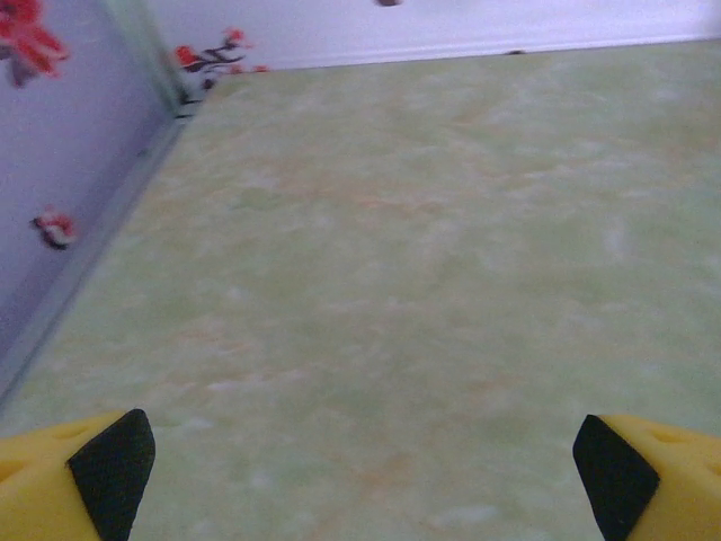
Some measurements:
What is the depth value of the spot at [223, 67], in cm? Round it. 53
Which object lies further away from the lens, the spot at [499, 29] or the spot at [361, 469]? spot at [499, 29]
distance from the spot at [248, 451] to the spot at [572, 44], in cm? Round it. 47
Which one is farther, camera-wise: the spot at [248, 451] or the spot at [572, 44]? spot at [572, 44]
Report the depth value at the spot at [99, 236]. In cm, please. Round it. 43
